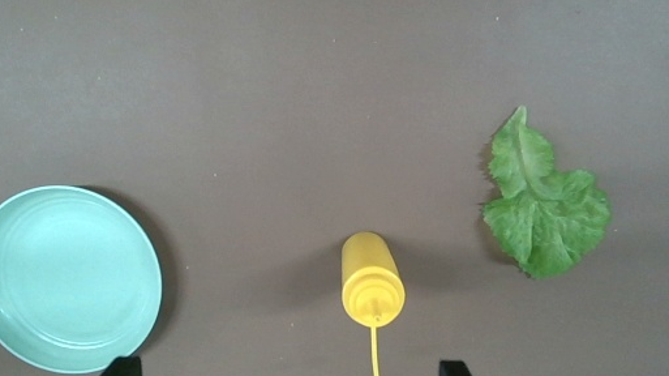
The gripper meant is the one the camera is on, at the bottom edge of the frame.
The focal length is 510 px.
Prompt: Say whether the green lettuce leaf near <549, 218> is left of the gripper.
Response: No.

